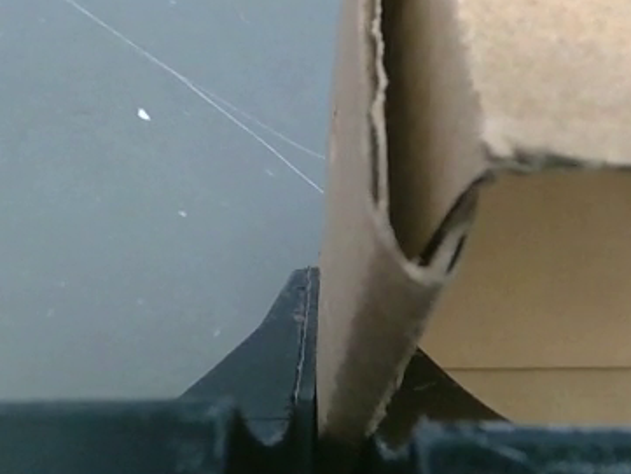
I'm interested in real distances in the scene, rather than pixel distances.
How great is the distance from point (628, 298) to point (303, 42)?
0.593ft

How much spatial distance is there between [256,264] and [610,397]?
12.3 cm

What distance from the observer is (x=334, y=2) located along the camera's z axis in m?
0.316

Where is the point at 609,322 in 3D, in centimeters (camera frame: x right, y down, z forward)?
(8.3, 2.4, 19.4)

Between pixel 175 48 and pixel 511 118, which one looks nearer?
pixel 511 118

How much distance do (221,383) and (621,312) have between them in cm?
14.2

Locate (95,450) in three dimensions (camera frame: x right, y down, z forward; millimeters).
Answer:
(-11, 10, 34)

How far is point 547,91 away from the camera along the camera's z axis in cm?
4.8

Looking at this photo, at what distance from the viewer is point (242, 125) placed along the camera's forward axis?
275 millimetres

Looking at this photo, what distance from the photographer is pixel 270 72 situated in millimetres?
291

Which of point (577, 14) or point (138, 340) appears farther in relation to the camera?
point (138, 340)

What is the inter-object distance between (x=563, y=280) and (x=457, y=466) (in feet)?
0.505

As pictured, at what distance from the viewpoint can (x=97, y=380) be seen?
0.721 feet

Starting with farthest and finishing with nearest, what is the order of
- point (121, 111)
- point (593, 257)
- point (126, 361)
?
point (121, 111) > point (126, 361) > point (593, 257)

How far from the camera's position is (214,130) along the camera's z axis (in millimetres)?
274

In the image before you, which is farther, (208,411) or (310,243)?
(310,243)

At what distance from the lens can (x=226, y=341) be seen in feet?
0.750

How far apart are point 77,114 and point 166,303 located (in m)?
0.094

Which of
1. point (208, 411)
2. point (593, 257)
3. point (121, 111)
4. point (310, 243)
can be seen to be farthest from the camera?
point (121, 111)

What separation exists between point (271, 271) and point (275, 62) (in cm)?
10.3

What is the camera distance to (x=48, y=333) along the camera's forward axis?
22.7 centimetres

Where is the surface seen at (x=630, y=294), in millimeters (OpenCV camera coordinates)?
(84, 15, 181)

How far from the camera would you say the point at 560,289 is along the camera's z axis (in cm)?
17.9
